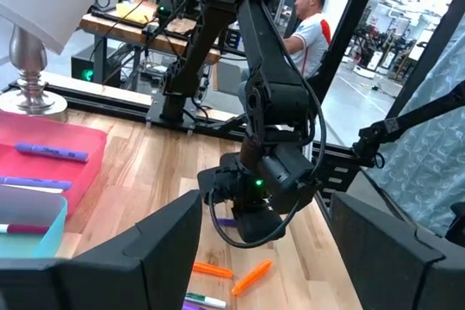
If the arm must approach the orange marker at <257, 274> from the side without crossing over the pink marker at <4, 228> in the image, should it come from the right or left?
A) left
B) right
B

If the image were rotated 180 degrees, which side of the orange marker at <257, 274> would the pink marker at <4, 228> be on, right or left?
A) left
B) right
B

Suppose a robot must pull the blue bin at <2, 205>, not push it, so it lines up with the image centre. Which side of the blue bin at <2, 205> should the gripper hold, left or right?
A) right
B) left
A

